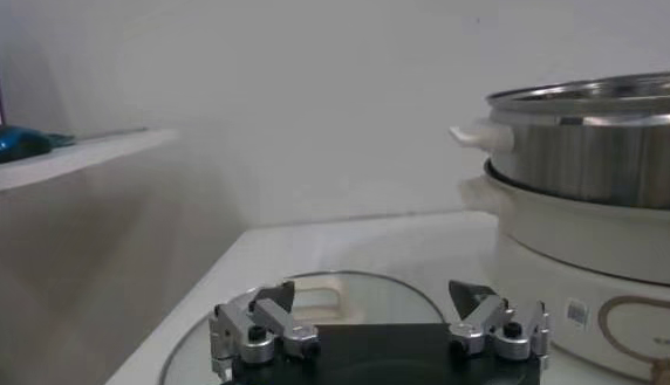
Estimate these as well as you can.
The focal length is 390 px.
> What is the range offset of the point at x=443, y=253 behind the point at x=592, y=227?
27.7 cm
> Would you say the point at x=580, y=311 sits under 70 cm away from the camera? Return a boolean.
True
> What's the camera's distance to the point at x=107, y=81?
70.9 cm
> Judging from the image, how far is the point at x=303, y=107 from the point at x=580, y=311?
52.6 cm
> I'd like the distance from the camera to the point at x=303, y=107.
68.6 cm
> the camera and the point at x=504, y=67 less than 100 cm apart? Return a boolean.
True
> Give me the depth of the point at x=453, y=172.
68.9 cm
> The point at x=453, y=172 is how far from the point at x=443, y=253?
19.7 cm
